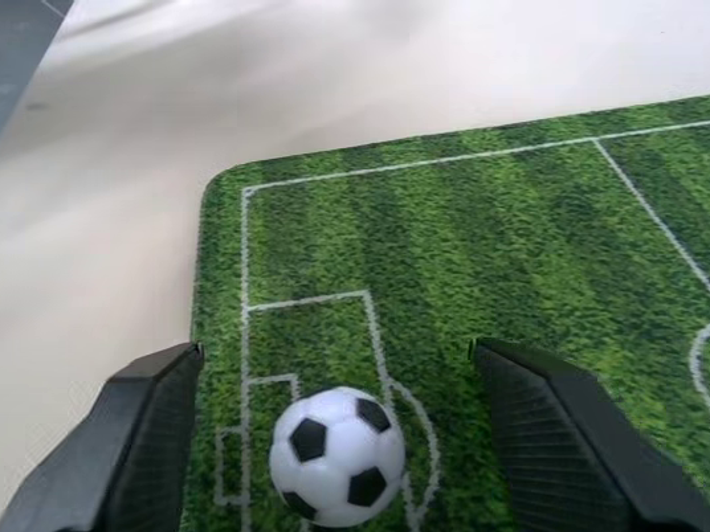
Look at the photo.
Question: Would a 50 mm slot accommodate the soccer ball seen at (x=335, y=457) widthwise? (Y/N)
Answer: Y.

